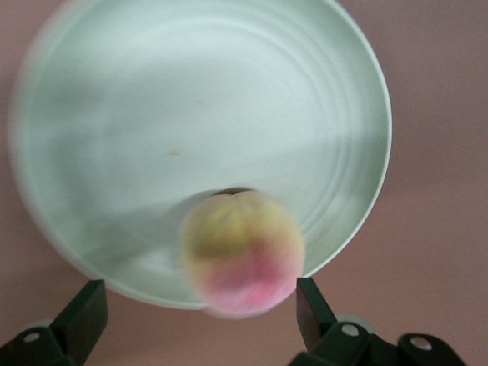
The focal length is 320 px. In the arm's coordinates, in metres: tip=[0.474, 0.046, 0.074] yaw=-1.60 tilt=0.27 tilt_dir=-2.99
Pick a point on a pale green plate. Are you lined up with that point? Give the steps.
Pale green plate: at (163, 92)
Where the gripper would land: (201, 252)
Error right in the picture: about -0.021 m
Error up in the picture: about 0.085 m
Picture right, in the arm's axes = (cos(yaw), sin(yaw)) = (cos(-1.60), sin(-1.60)) = (-0.029, -1.000)
Picture up, in the arm's axes = (-sin(yaw), cos(yaw)) = (1.000, -0.029)
Move = error right * picture right + error up * picture up = -0.021 * (-0.029, -1.000) + 0.085 * (1.000, -0.029) = (0.086, 0.019) m
Target = tip + move = (0.474, 0.046) + (0.086, 0.019) = (0.560, 0.065) m
Length of the move = sqrt(0.086^2 + 0.019^2) = 0.088 m
Lined up (within 0.02 m)? 0.088 >= 0.02, so no
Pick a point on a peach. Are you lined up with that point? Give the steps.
Peach: at (241, 253)
Where the gripper would land: (201, 252)
Error right in the picture: about 0.023 m
Error up in the picture: about 0.002 m
Picture right, in the arm's axes = (cos(yaw), sin(yaw)) = (cos(-1.60), sin(-1.60)) = (-0.029, -1.000)
Picture up, in the arm's axes = (-sin(yaw), cos(yaw)) = (1.000, -0.029)
Move = error right * picture right + error up * picture up = 0.023 * (-0.029, -1.000) + 0.002 * (1.000, -0.029) = (0.001, -0.023) m
Target = tip + move = (0.474, 0.046) + (0.001, -0.023) = (0.475, 0.023) m
Length of the move = sqrt(0.001^2 + (-0.023)^2) = 0.023 m
Lined up (within 0.02 m)? 0.023 >= 0.02, so no
